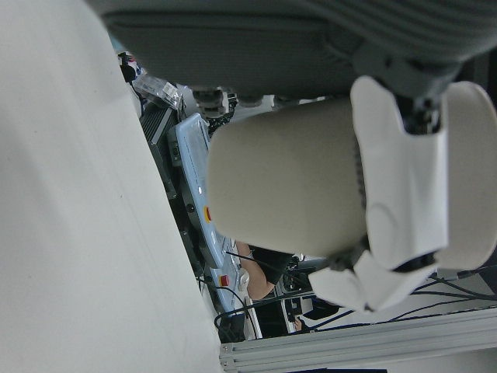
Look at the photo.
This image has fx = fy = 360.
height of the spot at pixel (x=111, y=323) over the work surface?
0.0 inches.

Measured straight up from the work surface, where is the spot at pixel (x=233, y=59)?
7.8 inches.

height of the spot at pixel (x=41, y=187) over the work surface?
0.0 inches.

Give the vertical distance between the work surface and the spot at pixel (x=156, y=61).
7.0 inches.

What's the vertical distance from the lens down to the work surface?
8.2 inches.

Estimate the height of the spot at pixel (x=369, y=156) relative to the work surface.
8.8 inches.

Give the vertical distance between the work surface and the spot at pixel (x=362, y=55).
8.8 inches.

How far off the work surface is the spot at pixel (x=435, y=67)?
9.3 inches.

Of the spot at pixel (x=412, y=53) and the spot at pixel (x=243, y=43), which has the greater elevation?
The spot at pixel (x=412, y=53).

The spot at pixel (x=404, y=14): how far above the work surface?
9.0 inches.

